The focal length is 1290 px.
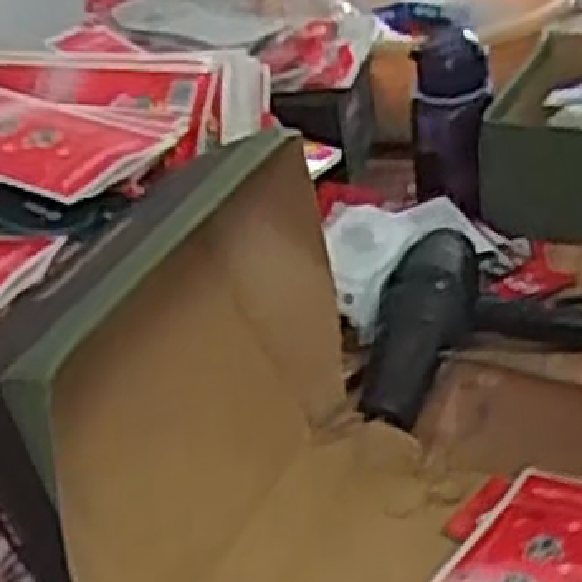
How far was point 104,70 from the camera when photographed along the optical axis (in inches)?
46.36

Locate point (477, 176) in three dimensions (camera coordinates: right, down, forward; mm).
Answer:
(197, -121, 1367)

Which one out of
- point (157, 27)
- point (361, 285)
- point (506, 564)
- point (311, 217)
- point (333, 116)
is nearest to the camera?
point (506, 564)

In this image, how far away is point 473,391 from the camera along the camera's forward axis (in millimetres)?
1045

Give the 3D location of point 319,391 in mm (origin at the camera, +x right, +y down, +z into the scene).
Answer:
(25, 85, 1096)

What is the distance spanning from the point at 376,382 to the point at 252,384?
144 millimetres

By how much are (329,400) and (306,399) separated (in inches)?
1.62

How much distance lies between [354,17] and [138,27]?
0.271 m

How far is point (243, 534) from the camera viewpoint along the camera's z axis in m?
0.913

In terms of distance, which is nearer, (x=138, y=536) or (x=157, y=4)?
(x=138, y=536)

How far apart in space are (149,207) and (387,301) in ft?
1.047

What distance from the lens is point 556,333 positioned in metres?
1.154

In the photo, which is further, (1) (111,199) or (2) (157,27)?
(2) (157,27)

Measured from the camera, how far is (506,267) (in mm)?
1291

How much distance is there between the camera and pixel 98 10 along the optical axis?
1576 mm

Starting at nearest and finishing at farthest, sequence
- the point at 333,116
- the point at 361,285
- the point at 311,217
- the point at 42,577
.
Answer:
1. the point at 42,577
2. the point at 311,217
3. the point at 361,285
4. the point at 333,116

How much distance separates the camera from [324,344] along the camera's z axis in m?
1.098

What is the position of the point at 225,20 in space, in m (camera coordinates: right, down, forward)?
(-0.075, -0.316, 1.545)

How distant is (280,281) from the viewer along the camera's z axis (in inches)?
39.40

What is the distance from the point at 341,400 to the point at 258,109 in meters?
0.331

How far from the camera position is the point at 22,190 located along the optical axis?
973 mm

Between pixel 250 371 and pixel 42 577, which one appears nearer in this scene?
pixel 42 577

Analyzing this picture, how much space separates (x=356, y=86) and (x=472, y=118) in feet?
0.428
